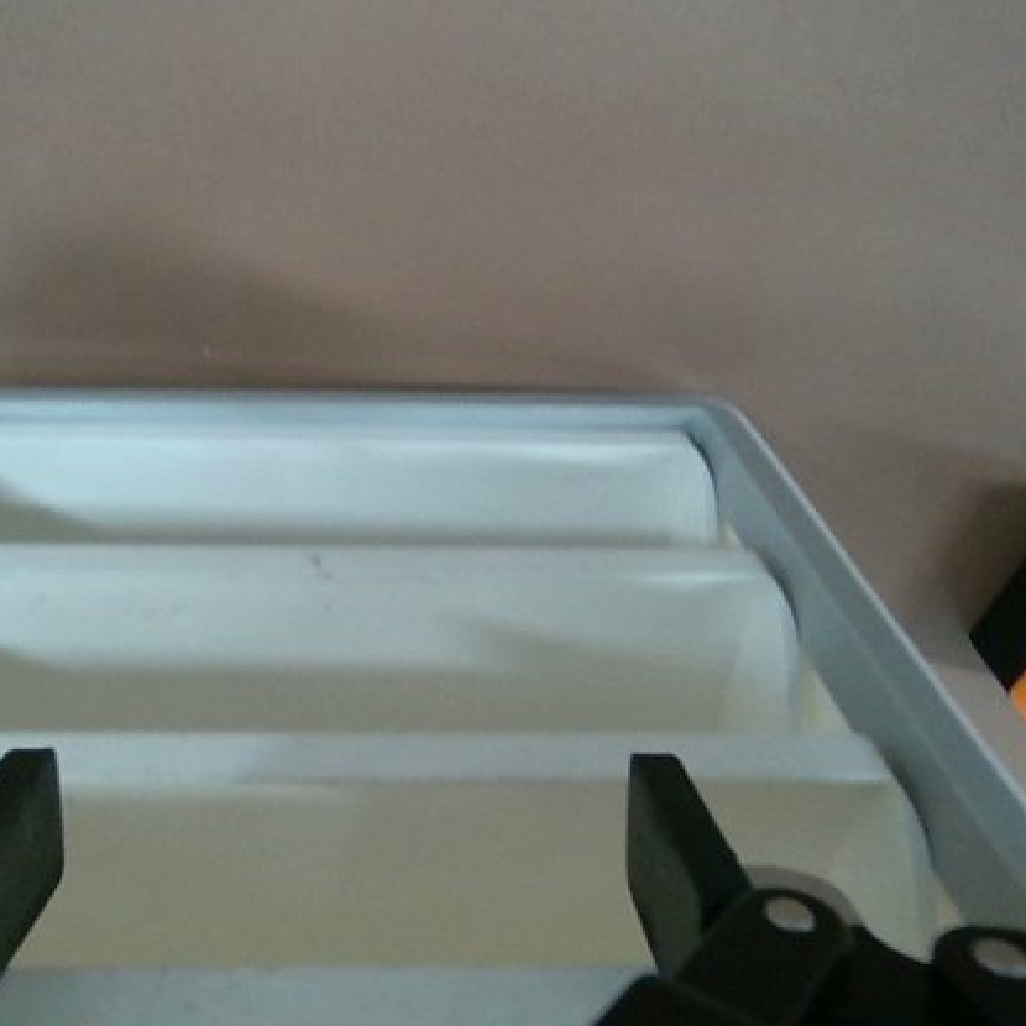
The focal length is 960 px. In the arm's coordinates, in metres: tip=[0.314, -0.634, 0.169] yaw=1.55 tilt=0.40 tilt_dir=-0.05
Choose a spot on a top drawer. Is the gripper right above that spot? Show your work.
Top drawer: pixel (330, 772)
Going straight down, the gripper lands at: (381, 381)
Gap right in the picture ~ -0.005 m
Gap up in the picture ~ -0.014 m
Picture right, in the arm's axes = (cos(yaw), sin(yaw)) = (cos(1.55), sin(1.55)) = (0.021, 1.000)
Picture up, in the arm's axes = (-sin(yaw), cos(yaw)) = (-1.000, 0.021)
Move = gap right * picture right + gap up * picture up = -0.005 * (0.021, 1.000) + (-0.014) * (-1.000, 0.021) = (0.014, -0.005) m
Goal = tip + move = (0.314, -0.634) + (0.014, -0.005) = (0.328, -0.639) m
Length of the move = sqrt(0.014**2 + (-0.005)**2) = 0.015 m
Lined up (within 0.02 m)? 0.015 < 0.02, so yes
